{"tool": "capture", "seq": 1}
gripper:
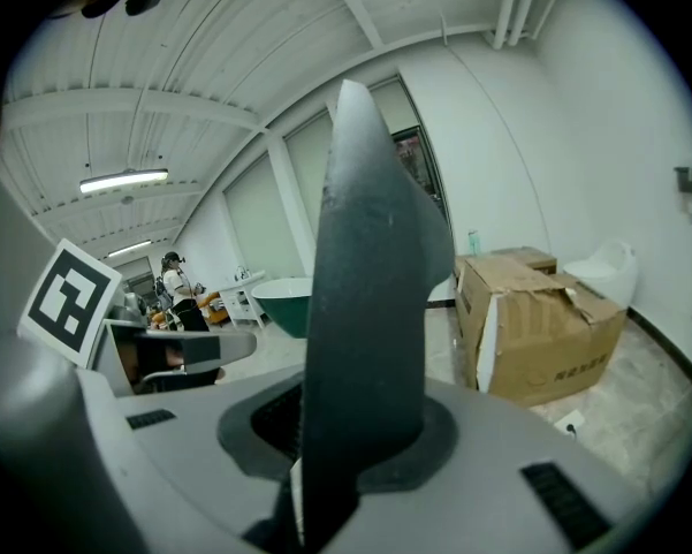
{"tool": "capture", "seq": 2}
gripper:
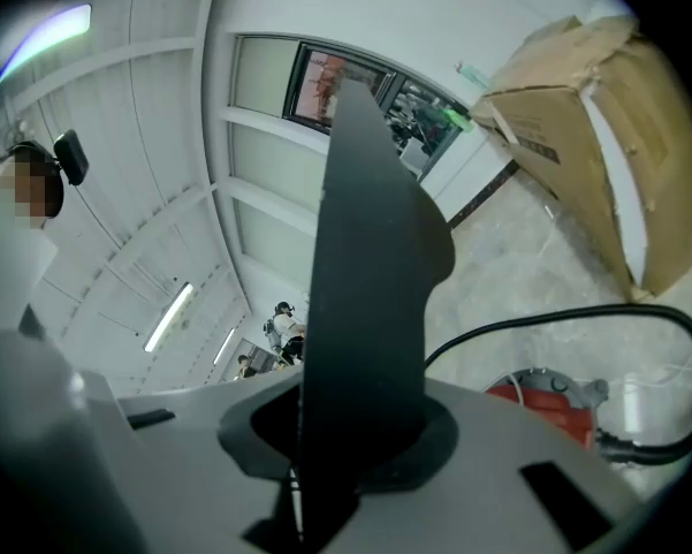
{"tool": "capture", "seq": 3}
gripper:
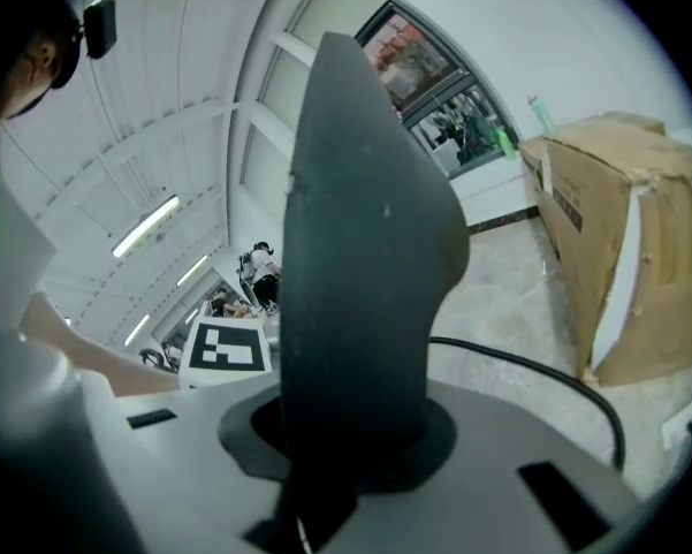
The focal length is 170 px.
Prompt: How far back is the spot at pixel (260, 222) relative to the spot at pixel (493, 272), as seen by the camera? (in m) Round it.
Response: Approximately 2.3 metres.

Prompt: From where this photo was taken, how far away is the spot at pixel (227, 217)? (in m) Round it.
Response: Maybe 3.8 metres.

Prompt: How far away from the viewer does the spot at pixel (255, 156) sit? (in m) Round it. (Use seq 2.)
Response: Maybe 1.6 metres.

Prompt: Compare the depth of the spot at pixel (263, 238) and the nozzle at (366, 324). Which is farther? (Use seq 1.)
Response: The spot at pixel (263, 238) sits farther back.

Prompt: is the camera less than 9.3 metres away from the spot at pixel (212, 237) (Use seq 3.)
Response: yes

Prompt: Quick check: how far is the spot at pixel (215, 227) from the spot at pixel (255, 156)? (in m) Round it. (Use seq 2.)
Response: Looks like 1.3 metres.

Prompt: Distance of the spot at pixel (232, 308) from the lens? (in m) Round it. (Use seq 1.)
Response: Roughly 2.7 metres.

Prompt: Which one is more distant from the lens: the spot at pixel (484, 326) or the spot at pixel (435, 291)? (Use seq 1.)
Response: It's the spot at pixel (435, 291).

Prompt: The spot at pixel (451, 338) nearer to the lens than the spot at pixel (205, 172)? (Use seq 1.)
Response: yes

